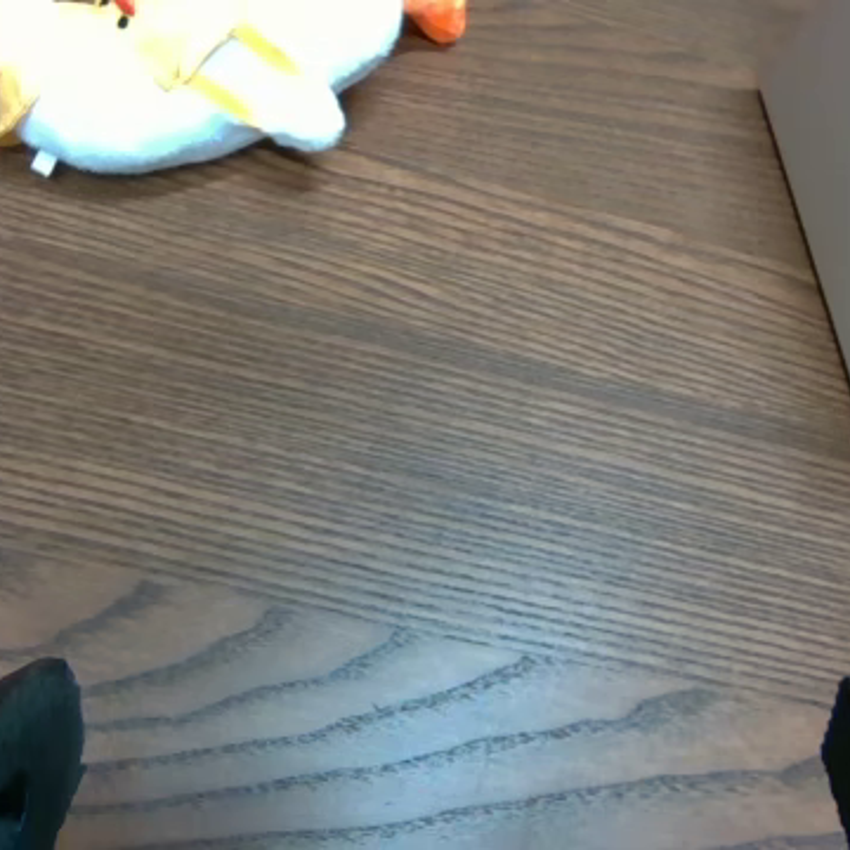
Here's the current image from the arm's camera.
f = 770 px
### Of right or left, which half of the picture lacks the white duck toy at (138, 83)?
Right.

### After mirroring the image top-to-bottom, on which side of the gripper, right or left, would the white duck toy at (138, 83) sit?
Left.

